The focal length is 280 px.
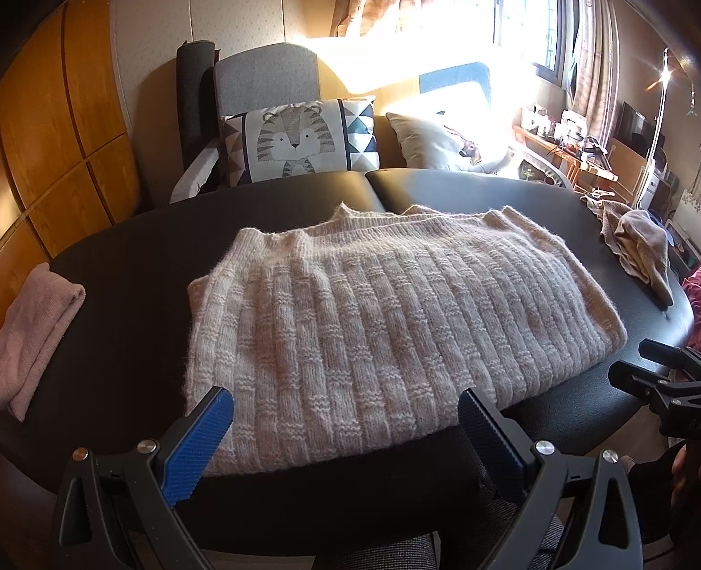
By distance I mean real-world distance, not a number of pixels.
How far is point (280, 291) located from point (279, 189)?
0.31m

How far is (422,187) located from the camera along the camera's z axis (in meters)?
0.47

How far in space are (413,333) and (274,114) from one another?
877 millimetres

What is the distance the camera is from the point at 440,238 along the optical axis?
303mm

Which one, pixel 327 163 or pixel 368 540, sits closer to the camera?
pixel 368 540

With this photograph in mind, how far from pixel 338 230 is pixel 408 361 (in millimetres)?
182

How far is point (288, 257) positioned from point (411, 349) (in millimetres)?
146

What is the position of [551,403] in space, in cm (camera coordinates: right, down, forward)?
(18.5, 10.2, 18.4)

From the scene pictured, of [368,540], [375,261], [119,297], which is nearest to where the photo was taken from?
[368,540]

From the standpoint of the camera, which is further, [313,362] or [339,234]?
[339,234]

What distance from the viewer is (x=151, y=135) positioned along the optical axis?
3.011 ft

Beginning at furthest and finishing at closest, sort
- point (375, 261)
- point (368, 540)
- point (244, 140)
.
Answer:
point (244, 140) > point (375, 261) > point (368, 540)

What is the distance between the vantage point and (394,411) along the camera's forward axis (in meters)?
0.16

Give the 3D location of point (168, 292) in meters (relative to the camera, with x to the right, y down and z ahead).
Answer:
(-0.229, 0.005, 0.293)

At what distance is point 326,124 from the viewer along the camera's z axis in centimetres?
78.9

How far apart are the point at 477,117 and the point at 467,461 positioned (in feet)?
4.11

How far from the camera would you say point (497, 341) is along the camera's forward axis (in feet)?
0.65

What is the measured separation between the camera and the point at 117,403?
18.6cm

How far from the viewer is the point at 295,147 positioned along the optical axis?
2.621 ft

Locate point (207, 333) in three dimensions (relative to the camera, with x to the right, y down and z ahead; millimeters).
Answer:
(-116, 38, 200)

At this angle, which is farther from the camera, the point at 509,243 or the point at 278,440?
the point at 509,243

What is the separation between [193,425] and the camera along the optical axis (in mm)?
74

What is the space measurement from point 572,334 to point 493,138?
3.345ft
